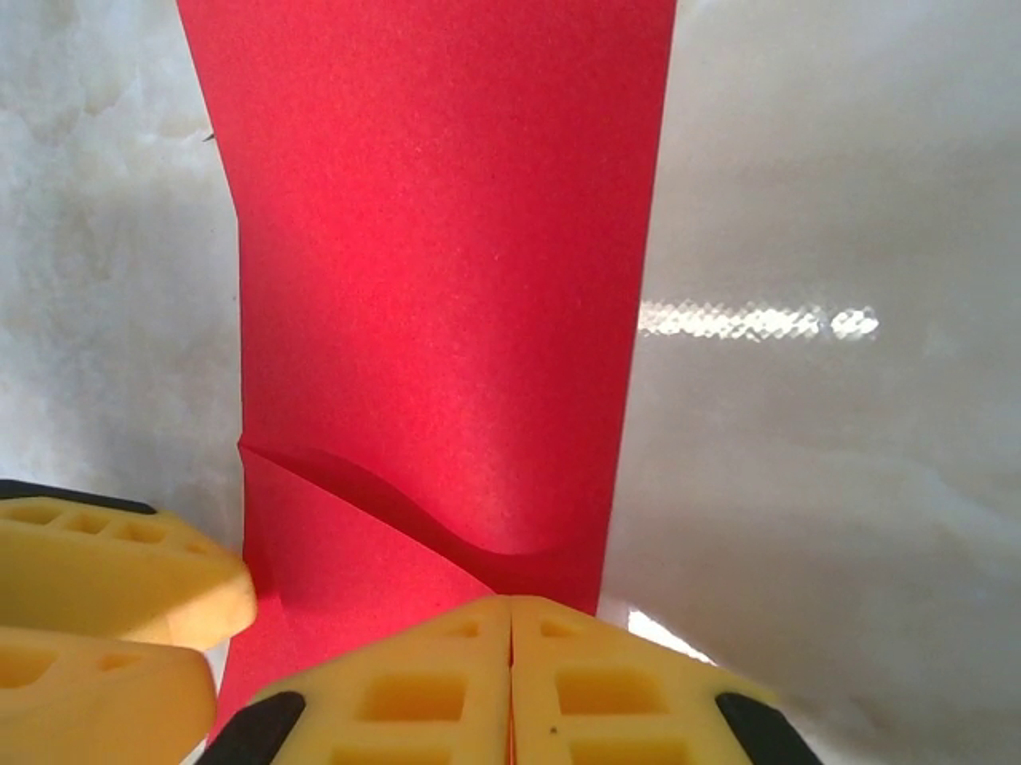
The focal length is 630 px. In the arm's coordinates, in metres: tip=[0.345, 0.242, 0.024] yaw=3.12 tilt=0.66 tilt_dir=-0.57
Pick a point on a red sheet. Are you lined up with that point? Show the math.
Red sheet: at (441, 163)
Where the gripper would land, going straight down: (560, 591)
Gap right in the picture: about -0.022 m
Gap up in the picture: about 0.072 m
Picture right, in the arm's axes = (cos(yaw), sin(yaw)) = (cos(3.12), sin(3.12)) = (-1.000, 0.022)
Picture up, in the arm's axes = (-sin(yaw), cos(yaw)) = (-0.022, -1.000)
Move = gap right * picture right + gap up * picture up = -0.022 * (-1.000, 0.022) + 0.072 * (-0.022, -1.000) = (0.020, -0.072) m
Target = tip + move = (0.345, 0.242) + (0.020, -0.072) = (0.365, 0.170) m
Length of the move = sqrt(0.020^2 + (-0.072)^2) = 0.075 m
Lined up (within 0.02 m)? 0.075 >= 0.02, so no
